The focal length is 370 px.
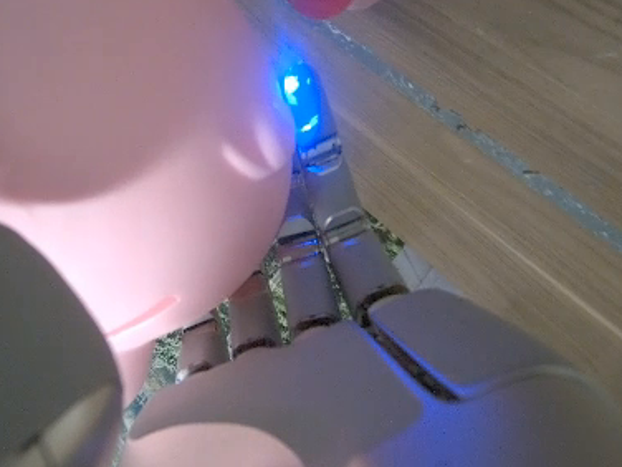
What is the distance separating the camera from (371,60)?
13.59 inches

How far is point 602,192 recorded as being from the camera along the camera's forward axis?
291 millimetres

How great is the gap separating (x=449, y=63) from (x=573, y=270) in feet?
0.666

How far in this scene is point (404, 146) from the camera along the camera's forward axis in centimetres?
40.4

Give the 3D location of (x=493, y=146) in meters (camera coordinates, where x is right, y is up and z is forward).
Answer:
(0.136, 0.060, 0.324)

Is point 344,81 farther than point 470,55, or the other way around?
point 344,81

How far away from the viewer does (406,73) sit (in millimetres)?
330

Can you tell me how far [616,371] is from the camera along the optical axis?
1.449 feet

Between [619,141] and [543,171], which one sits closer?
[619,141]

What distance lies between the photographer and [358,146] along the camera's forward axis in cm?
46.9

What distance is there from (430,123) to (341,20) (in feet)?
0.365

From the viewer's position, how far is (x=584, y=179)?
0.293 meters

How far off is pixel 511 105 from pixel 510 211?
0.359ft

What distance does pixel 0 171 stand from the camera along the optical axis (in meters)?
0.063

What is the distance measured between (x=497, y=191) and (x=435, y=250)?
0.574ft

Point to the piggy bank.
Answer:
[85, 100]

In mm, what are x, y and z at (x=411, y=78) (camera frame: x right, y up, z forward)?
(77, 115, 331)

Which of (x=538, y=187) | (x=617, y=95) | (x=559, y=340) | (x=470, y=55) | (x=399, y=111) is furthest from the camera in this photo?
(x=559, y=340)
